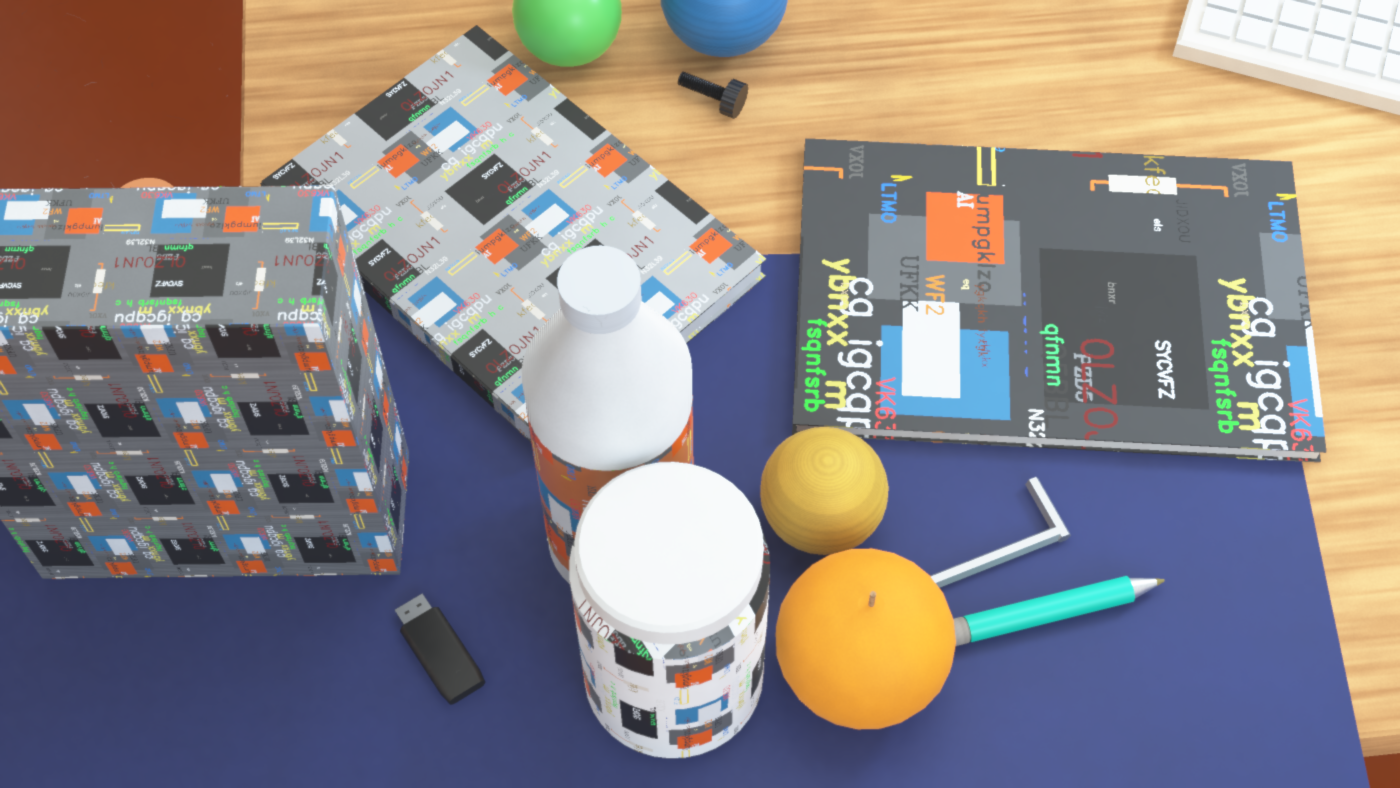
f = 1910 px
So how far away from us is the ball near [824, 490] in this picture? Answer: 32.3 in
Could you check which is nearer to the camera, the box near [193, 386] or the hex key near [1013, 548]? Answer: the box
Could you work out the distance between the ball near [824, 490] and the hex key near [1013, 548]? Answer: 3.9 in
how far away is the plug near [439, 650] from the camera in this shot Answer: 32.8 in
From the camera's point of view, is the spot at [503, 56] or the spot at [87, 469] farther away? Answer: the spot at [503, 56]
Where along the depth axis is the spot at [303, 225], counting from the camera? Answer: 27.6 in
